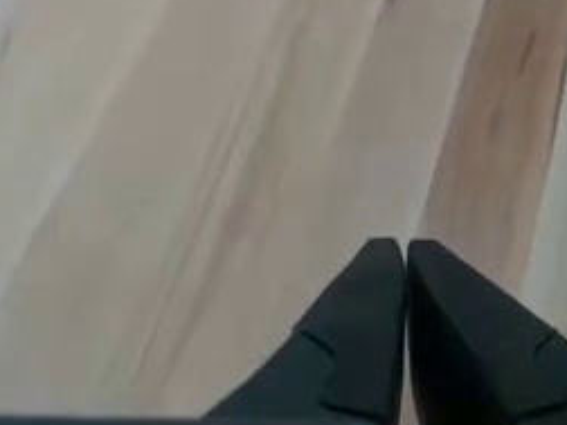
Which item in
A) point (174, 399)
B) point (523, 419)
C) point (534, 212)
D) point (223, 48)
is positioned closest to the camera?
point (523, 419)

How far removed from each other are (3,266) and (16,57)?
0.093 metres

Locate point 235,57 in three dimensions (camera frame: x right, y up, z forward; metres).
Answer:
(-0.020, 0.067, 0.311)

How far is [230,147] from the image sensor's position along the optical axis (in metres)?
0.294

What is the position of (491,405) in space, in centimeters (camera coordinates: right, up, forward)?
(1.9, -1.7, 6.5)

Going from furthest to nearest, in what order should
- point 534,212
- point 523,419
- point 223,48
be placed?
point 223,48 > point 534,212 > point 523,419

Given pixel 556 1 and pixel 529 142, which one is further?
pixel 556 1

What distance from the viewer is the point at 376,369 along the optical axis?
0.068 meters

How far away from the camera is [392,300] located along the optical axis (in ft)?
0.272

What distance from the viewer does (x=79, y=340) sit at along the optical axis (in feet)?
0.864

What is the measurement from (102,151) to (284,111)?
7.4 cm

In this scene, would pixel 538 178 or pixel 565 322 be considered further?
pixel 538 178

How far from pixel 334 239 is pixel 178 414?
8.2cm

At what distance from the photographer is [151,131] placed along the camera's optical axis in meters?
0.297

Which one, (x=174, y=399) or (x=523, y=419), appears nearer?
(x=523, y=419)

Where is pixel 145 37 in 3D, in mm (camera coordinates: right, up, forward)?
(-59, 76, 315)

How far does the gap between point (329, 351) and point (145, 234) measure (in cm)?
21.6

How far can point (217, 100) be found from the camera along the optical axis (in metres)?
0.303

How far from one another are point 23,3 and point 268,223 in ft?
0.496

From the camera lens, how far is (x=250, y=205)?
0.283 metres

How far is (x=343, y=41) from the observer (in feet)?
1.031

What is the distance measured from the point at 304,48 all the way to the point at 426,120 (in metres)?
0.062

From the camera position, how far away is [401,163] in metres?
0.290
